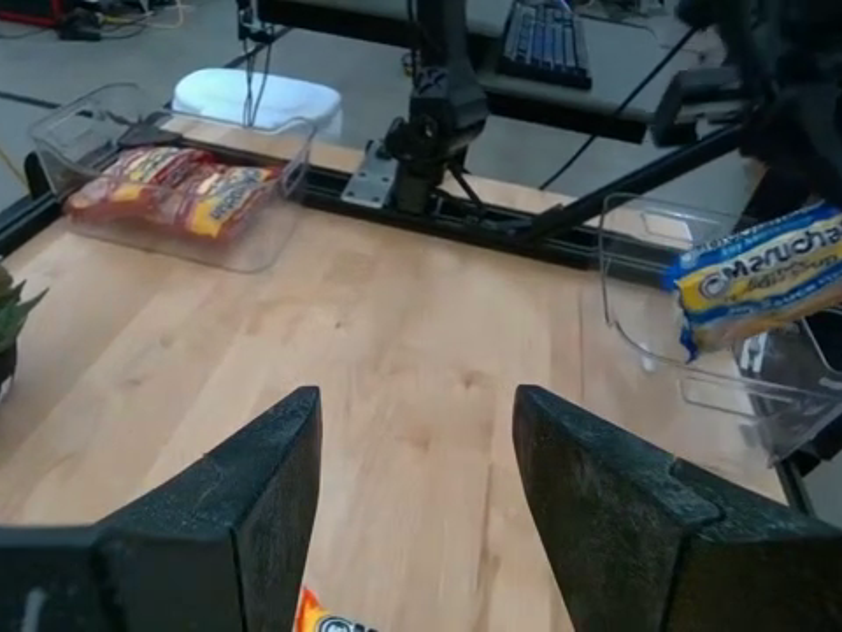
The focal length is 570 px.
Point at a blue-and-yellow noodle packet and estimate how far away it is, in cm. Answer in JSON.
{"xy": [777, 272], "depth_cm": 34.0}
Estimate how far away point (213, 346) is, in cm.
49.5
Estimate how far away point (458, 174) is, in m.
0.669
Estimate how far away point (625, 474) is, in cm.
6.9
